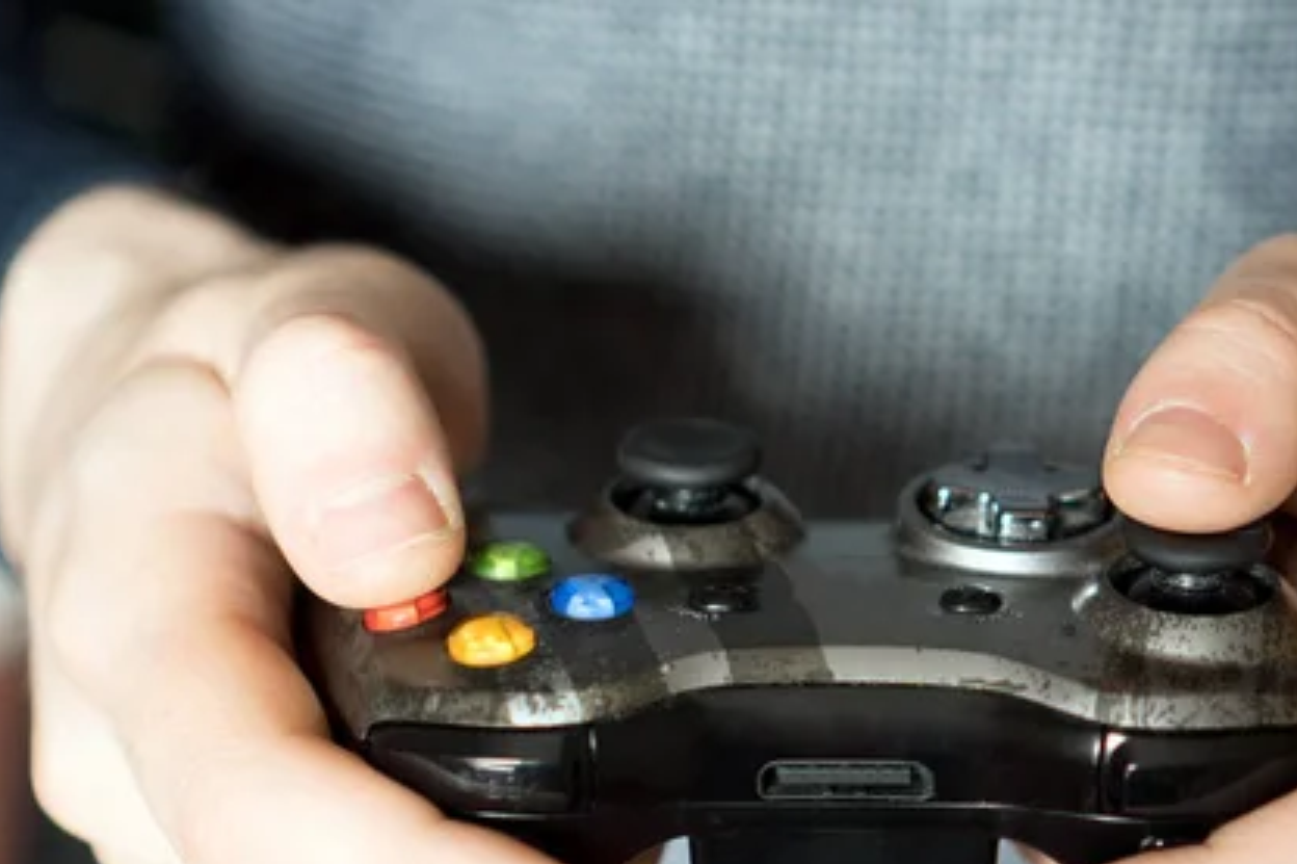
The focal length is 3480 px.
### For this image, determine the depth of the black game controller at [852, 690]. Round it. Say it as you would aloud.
nineteen inches

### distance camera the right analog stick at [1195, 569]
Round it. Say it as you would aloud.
twenty inches

